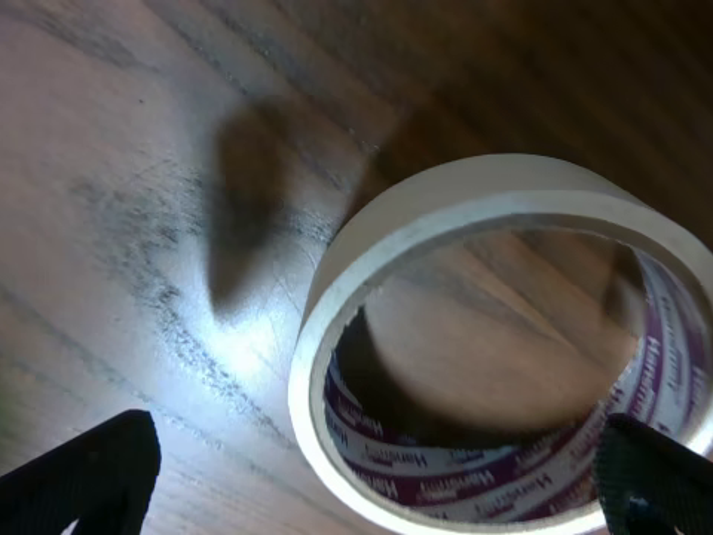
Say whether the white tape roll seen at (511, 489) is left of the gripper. nope
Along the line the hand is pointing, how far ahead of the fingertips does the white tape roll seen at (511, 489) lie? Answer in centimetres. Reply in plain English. Along where the gripper points, the separation between its tips and the white tape roll seen at (511, 489) is 1.4 cm.
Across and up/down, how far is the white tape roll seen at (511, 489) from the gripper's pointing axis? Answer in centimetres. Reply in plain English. To line the gripper up with the white tape roll seen at (511, 489) in its own frame, it should move 3.6 cm to the right and 3.2 cm down.
